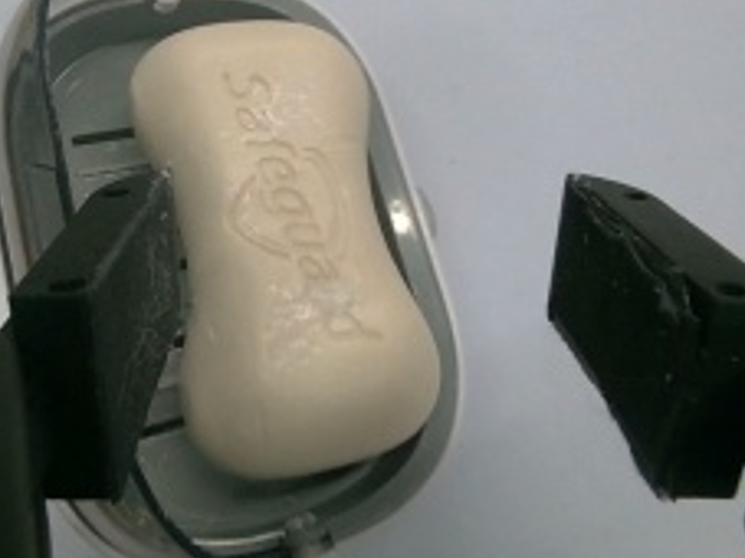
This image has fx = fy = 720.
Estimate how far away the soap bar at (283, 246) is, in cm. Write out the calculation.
True size: about 9.0 cm
Edge pixels: (239, 25), (327, 466)
Apparent size = sqrt((327 - 239)^2 + (466 - 25)^2) = 450 px
Depth = focal length * true size / apparent size = 720 * 9.0 / 450 = 14.4 cm
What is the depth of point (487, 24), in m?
0.215
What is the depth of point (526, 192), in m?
0.203
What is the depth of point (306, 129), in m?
0.144
